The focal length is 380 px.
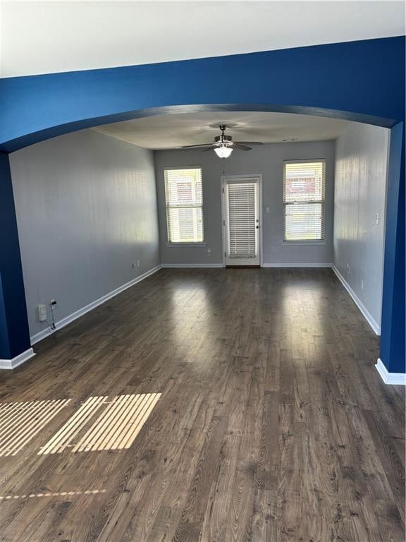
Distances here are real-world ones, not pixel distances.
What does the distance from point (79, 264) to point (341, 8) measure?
13.4 feet

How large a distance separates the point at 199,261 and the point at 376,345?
512 cm

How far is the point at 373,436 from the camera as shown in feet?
7.65

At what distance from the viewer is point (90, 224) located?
5391 millimetres

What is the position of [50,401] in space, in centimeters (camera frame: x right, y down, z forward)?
(-117, 100, 291)

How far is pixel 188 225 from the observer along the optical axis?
8359 millimetres

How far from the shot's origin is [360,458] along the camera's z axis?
2148 mm

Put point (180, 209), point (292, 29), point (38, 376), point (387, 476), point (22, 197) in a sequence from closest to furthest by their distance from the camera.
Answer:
point (387, 476) → point (292, 29) → point (38, 376) → point (22, 197) → point (180, 209)

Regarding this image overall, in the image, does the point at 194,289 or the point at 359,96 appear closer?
the point at 359,96

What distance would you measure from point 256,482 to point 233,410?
71 cm

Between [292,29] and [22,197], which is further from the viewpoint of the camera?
[22,197]

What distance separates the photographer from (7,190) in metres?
3.44

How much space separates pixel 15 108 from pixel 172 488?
10.1ft

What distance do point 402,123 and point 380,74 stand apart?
0.37m

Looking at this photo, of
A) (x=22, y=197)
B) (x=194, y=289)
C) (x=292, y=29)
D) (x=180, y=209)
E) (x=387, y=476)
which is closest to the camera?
(x=387, y=476)

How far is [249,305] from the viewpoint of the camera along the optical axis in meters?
5.30

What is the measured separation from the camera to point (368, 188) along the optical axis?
14.3ft

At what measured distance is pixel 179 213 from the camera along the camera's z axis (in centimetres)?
834

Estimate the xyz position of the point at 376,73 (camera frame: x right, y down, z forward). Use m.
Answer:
(1.20, -1.37, 2.62)

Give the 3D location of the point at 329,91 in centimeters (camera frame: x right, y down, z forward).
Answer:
(90, -128, 270)

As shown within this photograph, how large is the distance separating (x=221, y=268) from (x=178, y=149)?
2.68 m

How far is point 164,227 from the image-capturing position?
8438 mm
